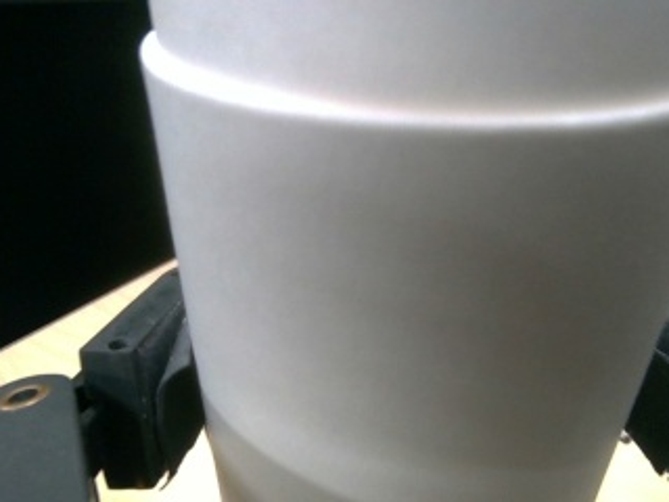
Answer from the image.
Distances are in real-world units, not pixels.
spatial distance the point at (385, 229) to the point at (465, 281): 1 cm
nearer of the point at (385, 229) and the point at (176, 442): the point at (385, 229)
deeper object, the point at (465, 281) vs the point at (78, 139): the point at (78, 139)
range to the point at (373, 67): 3 cm
